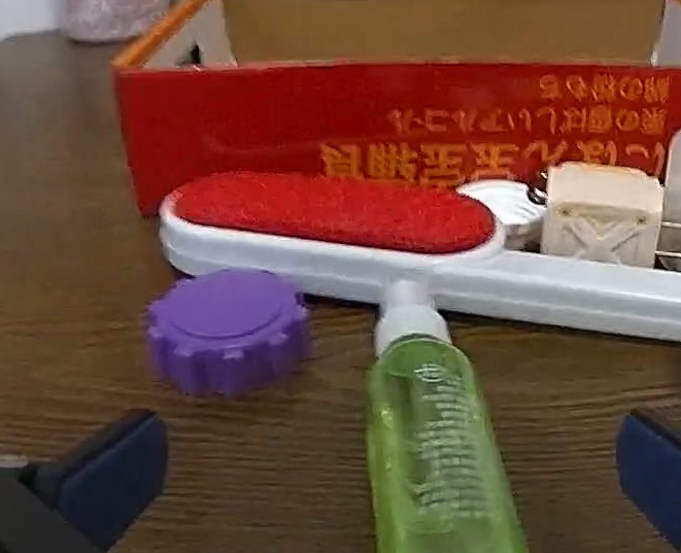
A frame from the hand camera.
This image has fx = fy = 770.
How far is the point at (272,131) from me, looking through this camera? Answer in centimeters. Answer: That's 32 cm.
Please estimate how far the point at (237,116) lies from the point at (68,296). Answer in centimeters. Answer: Approximately 10 cm.
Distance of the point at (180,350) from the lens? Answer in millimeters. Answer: Depth: 237 mm.
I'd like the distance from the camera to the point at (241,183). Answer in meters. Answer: Looks like 0.31 m.
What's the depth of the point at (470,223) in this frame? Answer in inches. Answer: The camera is 11 in from the point at (470,223).
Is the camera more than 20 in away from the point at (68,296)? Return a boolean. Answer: False
